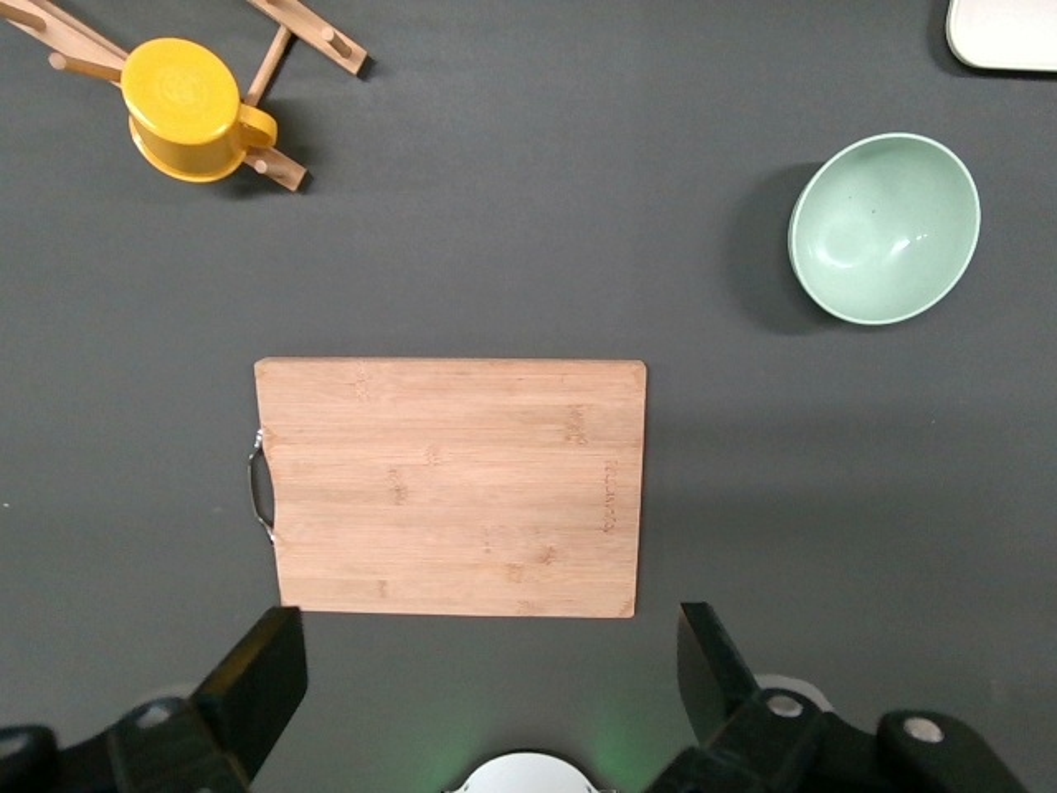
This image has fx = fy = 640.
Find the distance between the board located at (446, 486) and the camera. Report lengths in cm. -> 56.2 cm
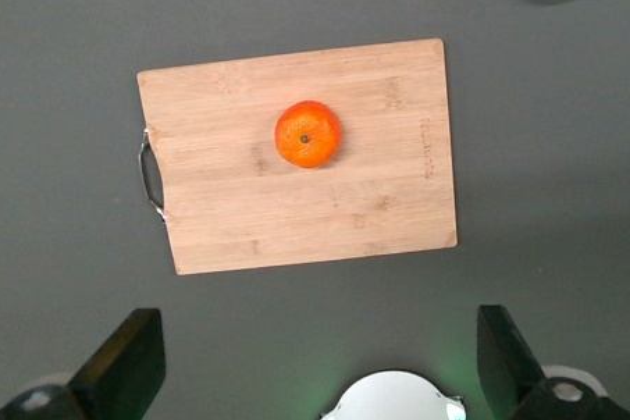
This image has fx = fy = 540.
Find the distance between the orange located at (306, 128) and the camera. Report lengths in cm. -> 53.8 cm
